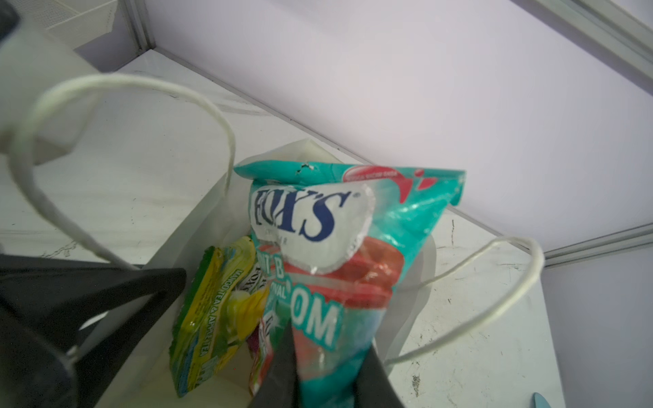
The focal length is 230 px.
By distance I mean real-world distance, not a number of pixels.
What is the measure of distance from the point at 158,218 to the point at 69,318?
14.03 inches

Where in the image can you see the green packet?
(212, 318)

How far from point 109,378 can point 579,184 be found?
741 millimetres

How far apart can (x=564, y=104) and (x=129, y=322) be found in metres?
0.609

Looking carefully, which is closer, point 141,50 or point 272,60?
point 272,60

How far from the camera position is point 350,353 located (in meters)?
0.064

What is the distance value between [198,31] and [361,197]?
621 mm

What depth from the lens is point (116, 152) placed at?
0.405 m

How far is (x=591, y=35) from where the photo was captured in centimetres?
29.8

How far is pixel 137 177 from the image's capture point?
0.397m

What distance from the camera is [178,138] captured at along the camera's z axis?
0.454 metres

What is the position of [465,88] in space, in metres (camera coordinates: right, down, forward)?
(0.259, -0.187, 0.415)

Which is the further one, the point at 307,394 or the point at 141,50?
the point at 141,50

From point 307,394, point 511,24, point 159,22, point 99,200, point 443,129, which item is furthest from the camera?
point 159,22

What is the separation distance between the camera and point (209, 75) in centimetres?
56.8

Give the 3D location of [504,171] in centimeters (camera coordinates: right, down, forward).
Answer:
(40.5, -5.8, 50.9)

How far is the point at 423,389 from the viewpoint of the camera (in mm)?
393

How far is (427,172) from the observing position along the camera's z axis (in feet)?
0.235

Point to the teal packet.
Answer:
(353,283)
